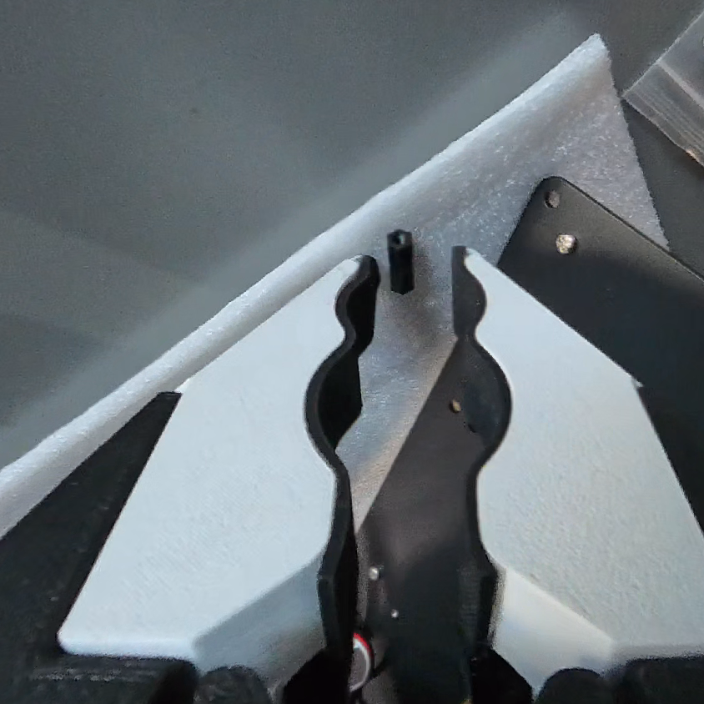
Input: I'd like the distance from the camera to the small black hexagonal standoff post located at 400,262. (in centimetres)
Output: 15.3 cm
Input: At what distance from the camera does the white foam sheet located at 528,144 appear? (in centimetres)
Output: 14.1 cm
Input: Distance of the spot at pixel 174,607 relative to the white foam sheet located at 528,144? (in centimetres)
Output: 11.4 cm
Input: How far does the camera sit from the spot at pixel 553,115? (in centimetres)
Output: 13.6 cm
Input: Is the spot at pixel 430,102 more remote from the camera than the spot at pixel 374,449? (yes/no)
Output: no
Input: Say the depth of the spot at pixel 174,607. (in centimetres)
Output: 7.1 cm
